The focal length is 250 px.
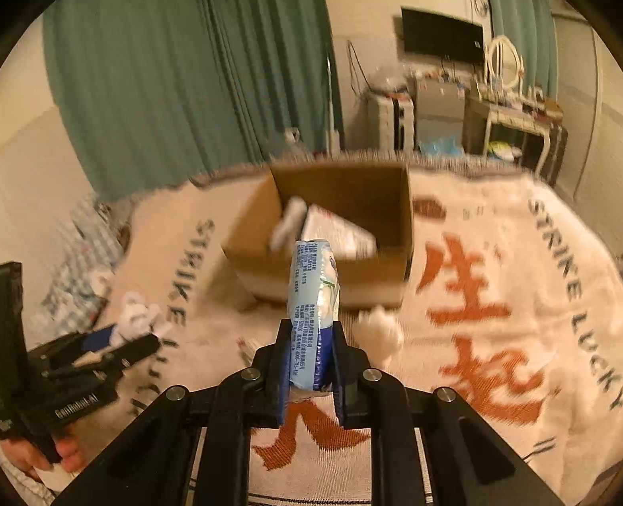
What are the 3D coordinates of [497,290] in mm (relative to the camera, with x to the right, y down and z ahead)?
(286, 55, 295)

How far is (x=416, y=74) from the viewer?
1.296 meters

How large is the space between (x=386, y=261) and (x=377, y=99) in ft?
5.411

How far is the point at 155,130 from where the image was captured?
979 mm

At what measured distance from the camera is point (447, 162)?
0.540m

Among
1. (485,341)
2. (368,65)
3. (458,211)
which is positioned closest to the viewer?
(485,341)

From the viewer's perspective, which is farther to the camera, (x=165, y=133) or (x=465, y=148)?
(x=465, y=148)

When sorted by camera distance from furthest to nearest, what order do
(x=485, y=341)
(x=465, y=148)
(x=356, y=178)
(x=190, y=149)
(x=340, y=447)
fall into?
1. (x=465, y=148)
2. (x=190, y=149)
3. (x=356, y=178)
4. (x=485, y=341)
5. (x=340, y=447)

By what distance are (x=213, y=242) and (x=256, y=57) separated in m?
1.980

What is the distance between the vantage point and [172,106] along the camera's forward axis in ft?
3.508

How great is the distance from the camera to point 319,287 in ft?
0.348

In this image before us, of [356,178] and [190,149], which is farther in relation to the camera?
[190,149]

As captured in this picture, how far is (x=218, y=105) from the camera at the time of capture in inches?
62.23

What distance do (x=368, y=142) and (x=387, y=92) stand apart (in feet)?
1.883

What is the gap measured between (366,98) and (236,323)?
2034mm

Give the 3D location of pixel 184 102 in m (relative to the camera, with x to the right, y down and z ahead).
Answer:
(-0.786, -0.952, 1.172)

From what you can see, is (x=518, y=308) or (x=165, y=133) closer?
(x=518, y=308)

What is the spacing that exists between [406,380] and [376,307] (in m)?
0.100

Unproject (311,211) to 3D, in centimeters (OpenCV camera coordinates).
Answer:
(0.1, -5.2, 30.0)

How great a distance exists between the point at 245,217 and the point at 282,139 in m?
1.499

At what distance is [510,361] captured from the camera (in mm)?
201

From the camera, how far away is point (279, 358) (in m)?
0.078

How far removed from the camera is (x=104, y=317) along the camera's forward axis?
371 mm
